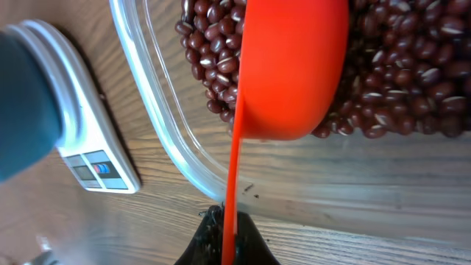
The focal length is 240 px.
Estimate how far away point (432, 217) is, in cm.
12.1
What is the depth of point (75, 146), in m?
0.300
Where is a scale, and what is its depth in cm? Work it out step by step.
Position in the image: (89, 146)
Opposite edges: (35, 20), (110, 191)
Apparent span = √((110 − 35)² + (191 − 20)²) = 187 px
True span ≈ 21.0 cm
Depth = focal length × true span / apparent span = 240 × 21.0 / 187 = 27.0 cm
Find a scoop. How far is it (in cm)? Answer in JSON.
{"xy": [295, 29], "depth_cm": 8.1}
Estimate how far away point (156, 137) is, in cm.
23.6
